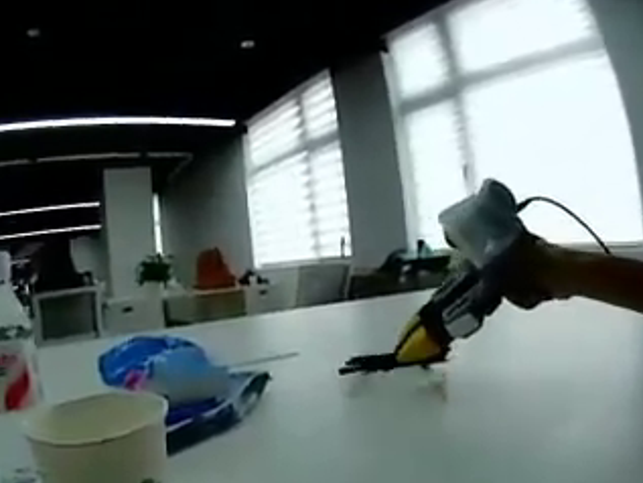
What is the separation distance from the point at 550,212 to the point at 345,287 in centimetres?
152.3

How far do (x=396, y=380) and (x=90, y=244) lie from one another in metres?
5.819

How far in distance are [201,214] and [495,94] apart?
4.629 metres

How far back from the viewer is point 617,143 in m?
1.916

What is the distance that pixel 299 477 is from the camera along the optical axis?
0.263m

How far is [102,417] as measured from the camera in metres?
0.193

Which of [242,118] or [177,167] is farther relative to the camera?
[177,167]

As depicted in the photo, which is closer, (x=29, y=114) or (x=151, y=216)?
(x=29, y=114)

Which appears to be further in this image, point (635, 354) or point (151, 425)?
point (635, 354)

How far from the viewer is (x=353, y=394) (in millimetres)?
447

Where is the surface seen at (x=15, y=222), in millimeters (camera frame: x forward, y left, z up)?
(4633, 3985, 428)

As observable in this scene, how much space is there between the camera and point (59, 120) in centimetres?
372.4

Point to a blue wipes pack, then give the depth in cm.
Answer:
[173, 374], 37.1 cm

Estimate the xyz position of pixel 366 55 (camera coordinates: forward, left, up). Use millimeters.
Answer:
(3593, -429, 1675)

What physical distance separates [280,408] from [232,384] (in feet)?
0.193

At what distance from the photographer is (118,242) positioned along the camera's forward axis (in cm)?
540.6

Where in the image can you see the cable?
(372,366)

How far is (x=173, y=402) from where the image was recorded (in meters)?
0.360

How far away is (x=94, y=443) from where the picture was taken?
137 mm
